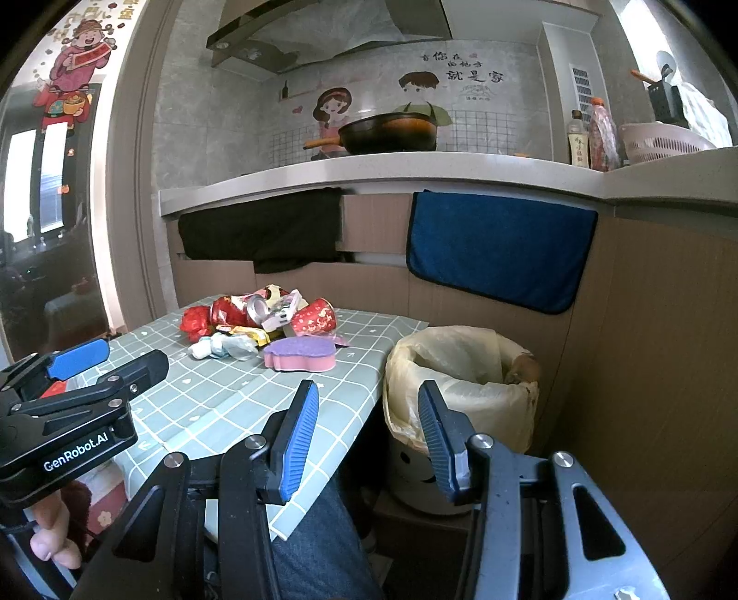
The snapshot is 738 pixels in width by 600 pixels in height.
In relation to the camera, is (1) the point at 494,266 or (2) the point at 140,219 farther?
(2) the point at 140,219

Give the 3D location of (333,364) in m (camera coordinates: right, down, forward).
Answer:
(-0.049, 0.077, 0.429)

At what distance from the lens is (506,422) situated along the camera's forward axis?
12.01 inches

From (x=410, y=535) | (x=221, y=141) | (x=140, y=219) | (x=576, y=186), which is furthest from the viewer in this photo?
(x=221, y=141)

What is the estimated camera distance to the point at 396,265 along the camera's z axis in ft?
1.970

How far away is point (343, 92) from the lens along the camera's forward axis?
0.978 meters

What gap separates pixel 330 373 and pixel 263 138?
133.0cm

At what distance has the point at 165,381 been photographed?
1.184 feet

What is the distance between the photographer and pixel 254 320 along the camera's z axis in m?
0.475

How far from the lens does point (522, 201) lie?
448 mm

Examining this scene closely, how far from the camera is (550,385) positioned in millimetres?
537

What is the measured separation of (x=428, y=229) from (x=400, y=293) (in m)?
0.153

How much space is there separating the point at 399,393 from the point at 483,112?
3.459 feet

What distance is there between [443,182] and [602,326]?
1.389ft

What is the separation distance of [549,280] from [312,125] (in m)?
1.164

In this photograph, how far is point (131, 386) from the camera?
103 mm

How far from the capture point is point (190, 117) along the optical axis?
0.808m

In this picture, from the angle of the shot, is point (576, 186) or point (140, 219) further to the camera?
point (140, 219)

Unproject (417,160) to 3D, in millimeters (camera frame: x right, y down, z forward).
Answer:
(96, -288, 478)

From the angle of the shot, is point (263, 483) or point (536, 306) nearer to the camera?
point (263, 483)

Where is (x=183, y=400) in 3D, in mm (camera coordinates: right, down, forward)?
(-253, 120, 325)

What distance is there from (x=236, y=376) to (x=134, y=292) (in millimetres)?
800

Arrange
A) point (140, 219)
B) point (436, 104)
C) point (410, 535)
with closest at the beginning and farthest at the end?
point (410, 535) → point (140, 219) → point (436, 104)
